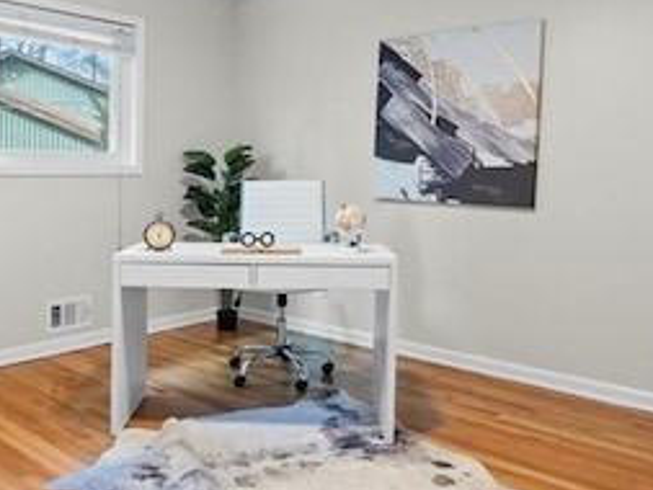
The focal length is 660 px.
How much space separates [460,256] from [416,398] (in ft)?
2.93

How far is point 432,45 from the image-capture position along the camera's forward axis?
3.82 metres

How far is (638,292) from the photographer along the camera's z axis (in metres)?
3.33

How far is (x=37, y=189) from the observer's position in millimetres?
3755

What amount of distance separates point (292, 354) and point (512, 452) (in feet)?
4.13

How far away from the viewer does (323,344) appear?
429cm

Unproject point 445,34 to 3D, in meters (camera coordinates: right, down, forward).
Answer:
(0.66, -1.21, 3.77)

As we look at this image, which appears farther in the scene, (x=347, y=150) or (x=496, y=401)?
(x=347, y=150)

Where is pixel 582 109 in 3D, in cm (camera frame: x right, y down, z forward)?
(125, -69, 340)

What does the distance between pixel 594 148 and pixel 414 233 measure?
43.6 inches

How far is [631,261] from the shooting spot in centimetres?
334

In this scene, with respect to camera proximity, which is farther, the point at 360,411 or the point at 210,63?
the point at 210,63

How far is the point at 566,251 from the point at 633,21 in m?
1.15

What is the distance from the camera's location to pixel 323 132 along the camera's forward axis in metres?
4.39

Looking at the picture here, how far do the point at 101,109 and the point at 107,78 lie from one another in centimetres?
21

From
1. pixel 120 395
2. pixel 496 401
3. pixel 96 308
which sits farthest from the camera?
pixel 96 308

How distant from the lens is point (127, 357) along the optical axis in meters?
2.89

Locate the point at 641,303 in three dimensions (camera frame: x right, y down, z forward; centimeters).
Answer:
(146, 25, 332)

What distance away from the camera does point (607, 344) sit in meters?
3.43

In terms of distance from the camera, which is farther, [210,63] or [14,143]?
[210,63]

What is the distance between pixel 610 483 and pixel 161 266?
6.17 ft

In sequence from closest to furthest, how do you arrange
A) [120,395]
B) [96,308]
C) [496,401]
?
[120,395] < [496,401] < [96,308]

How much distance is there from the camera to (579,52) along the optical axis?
3376mm
